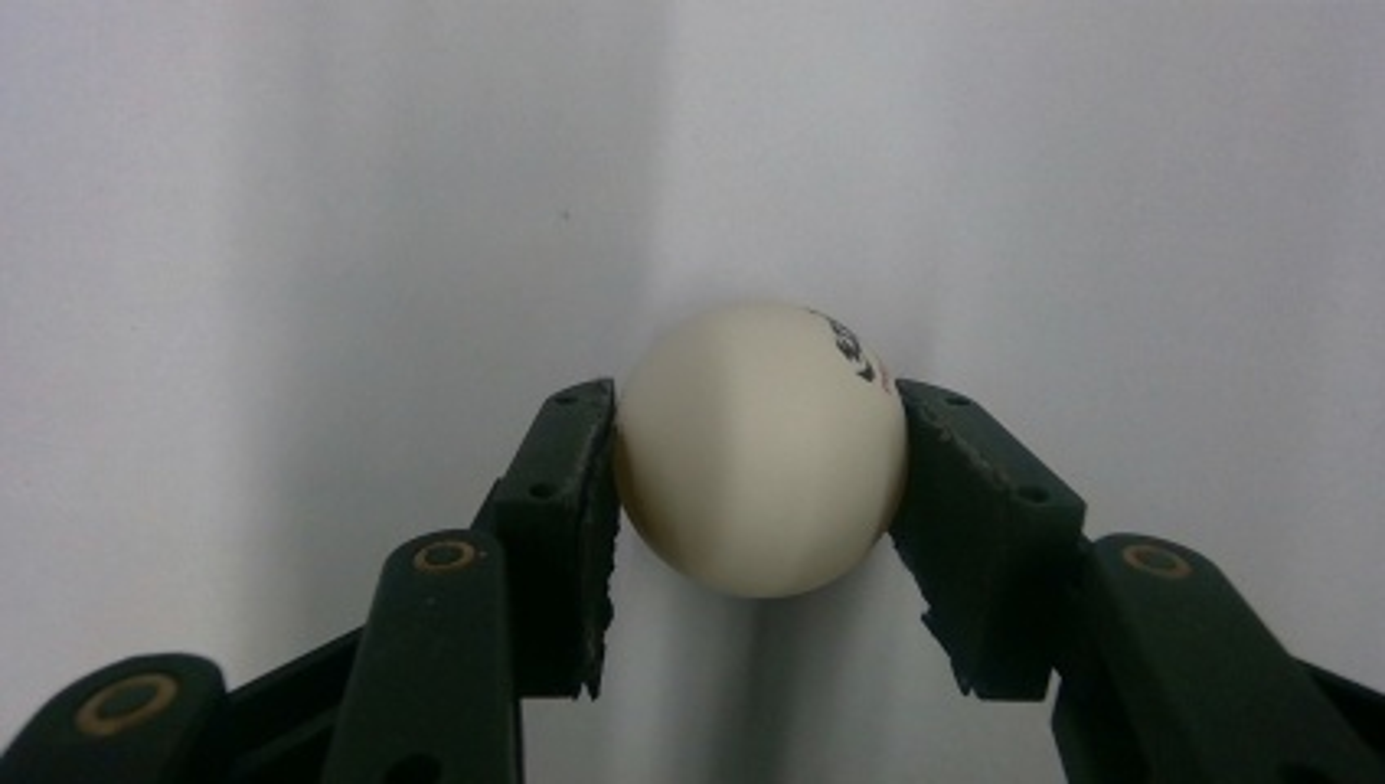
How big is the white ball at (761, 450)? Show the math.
Actual size ~ 3.4 cm
Endpoints: (761, 305), (761, 596)
Apparent size = 596 - 305 = 291 px
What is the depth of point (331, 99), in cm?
12.1
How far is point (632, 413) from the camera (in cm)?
8.7
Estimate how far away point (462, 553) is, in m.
0.068
